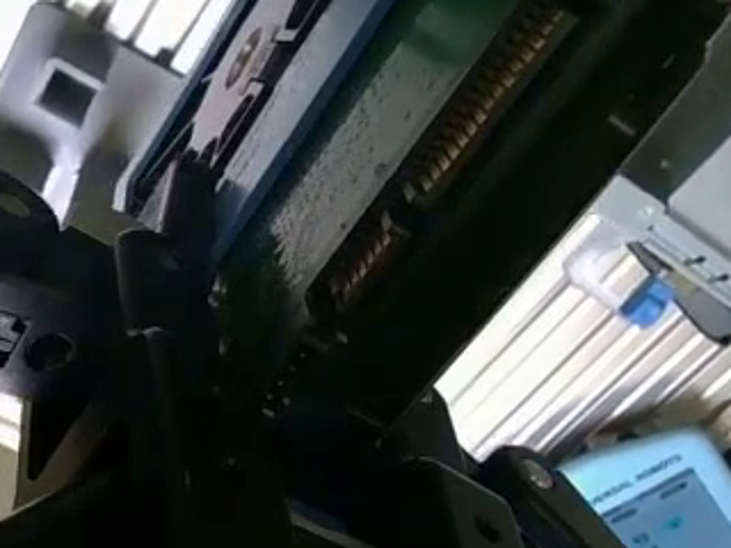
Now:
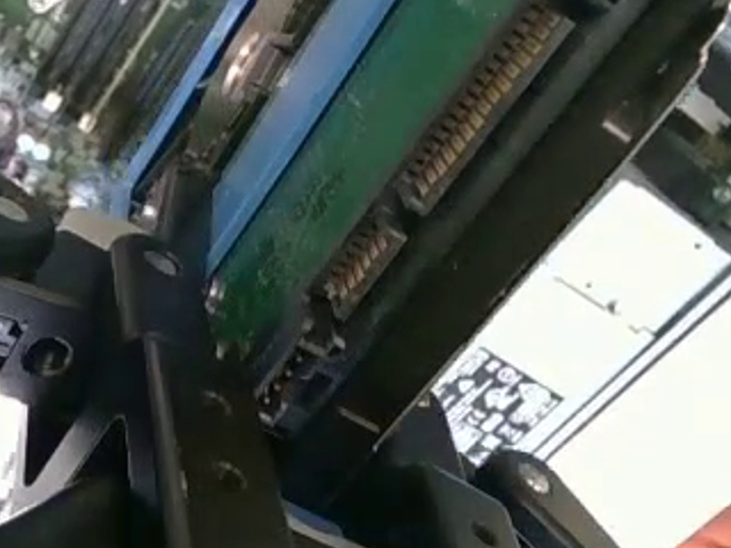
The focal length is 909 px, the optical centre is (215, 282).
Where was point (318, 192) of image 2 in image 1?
moved
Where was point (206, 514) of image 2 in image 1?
on the gripper
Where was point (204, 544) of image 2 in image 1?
on the gripper
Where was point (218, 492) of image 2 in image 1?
on the gripper
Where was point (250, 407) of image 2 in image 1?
on the gripper
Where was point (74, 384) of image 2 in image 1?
on the gripper
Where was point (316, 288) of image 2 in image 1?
moved
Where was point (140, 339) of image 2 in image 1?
on the gripper
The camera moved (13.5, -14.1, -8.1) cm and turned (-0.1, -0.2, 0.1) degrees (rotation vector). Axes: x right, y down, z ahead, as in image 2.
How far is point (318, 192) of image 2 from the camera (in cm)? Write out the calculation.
In image 1: it moved, so can't triangulate
Depth by eye: about 12.0 cm
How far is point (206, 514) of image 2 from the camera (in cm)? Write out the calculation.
In image 1: it moves with the camera, so can't triangulate
Depth by eye: about 7.8 cm
